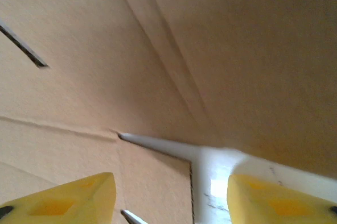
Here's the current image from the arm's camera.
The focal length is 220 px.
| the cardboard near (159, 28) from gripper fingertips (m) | 0.066 |
